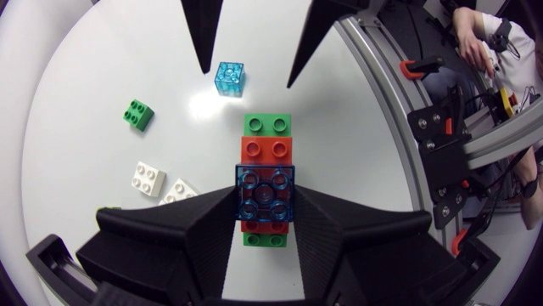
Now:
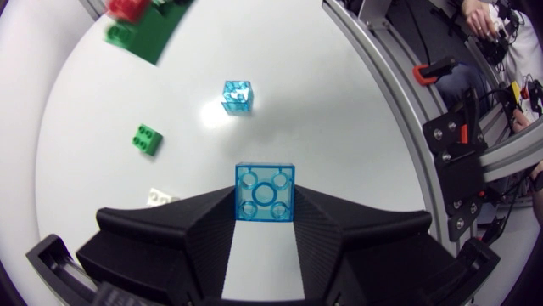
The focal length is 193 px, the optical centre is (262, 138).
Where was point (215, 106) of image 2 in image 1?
[207, 88]
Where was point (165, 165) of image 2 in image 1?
[154, 141]
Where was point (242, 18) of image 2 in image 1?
[239, 7]
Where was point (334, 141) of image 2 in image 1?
[321, 125]
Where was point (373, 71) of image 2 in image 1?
[362, 64]
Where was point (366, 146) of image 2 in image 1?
[352, 132]
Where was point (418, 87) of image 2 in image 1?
[404, 80]
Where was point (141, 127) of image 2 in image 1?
[133, 102]
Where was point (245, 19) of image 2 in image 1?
[242, 8]
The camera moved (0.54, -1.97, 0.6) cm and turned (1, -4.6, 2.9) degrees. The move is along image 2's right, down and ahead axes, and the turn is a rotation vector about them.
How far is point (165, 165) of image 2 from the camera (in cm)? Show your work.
Same point in image 1: (154, 141)
Lens distortion: too large to triangulate
Depth by eye ~ 22.1 cm
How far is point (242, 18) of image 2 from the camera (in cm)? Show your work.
Same point in image 1: (239, 7)
Lens distortion: too large to triangulate
Depth by eye ~ 29.4 cm
